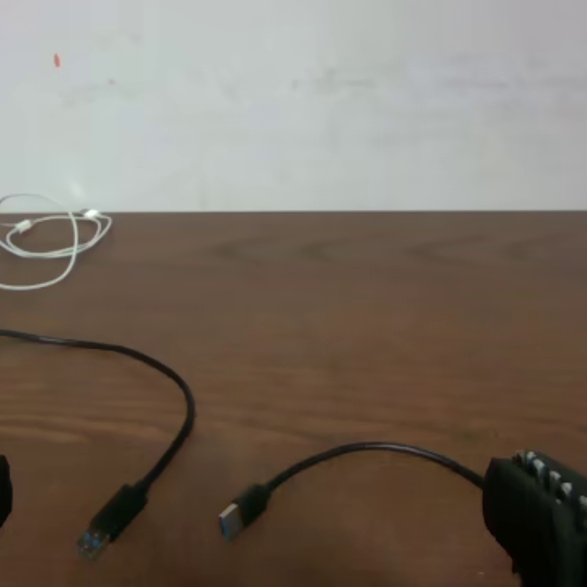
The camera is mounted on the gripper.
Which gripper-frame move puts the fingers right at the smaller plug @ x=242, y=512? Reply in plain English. 0.4 cm left, 14.5 cm down and 12.1 cm forward.
